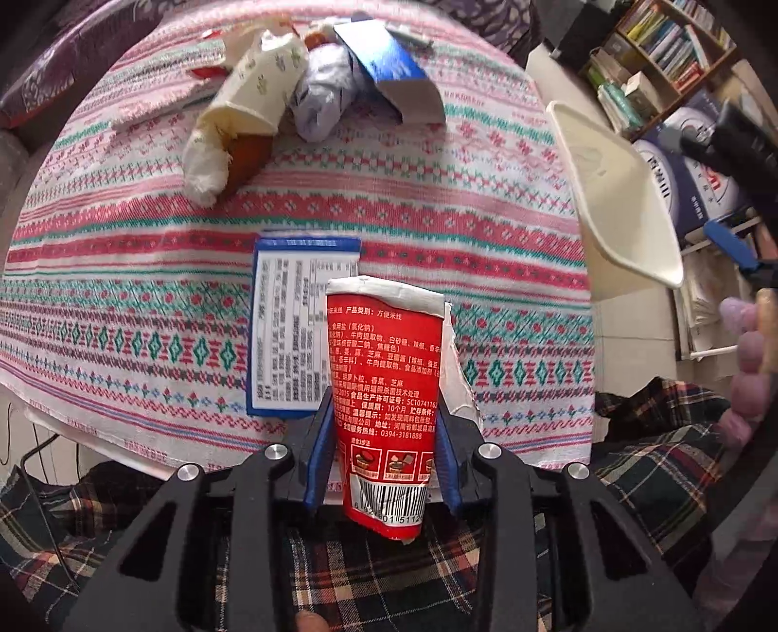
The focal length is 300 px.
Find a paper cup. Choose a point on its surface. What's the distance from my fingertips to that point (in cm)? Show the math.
Where the fingertips would meet: pixel (382, 400), depth ~ 13.1 cm
Paper cup: pixel (384, 327), depth ~ 9.2 cm
Ahead = object depth - fingertip depth = 9.2 - 13.1 = -3.9 cm
Right of the fingertips ~ 0.1 cm
Down from the fingertips ~ -3.3 cm
Straight-line distance = sqrt(ahead**2 + right**2 + down**2) = sqrt((-3.9)**2 + 0.1**2 + (-3.3)**2) = 5.1 cm
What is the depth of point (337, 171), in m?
0.187
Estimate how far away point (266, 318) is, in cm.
14.6
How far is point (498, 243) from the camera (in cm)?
19.4
